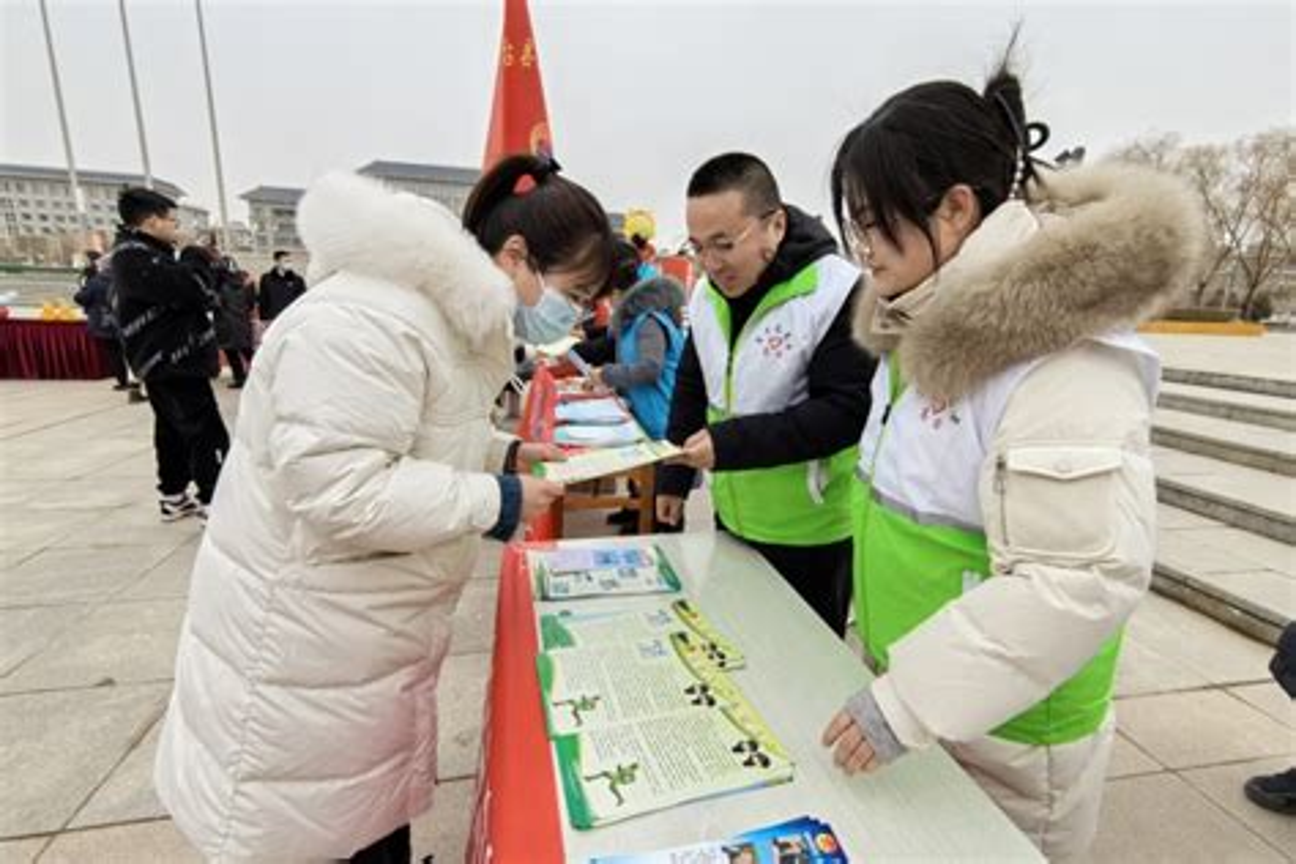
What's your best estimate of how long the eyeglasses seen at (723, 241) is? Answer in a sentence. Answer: The physical length of the eyeglasses seen at (723, 241) comes to roughly 165 mm.
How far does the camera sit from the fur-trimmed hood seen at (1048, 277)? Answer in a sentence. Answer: The camera depth at the fur-trimmed hood seen at (1048, 277) is 779 mm.
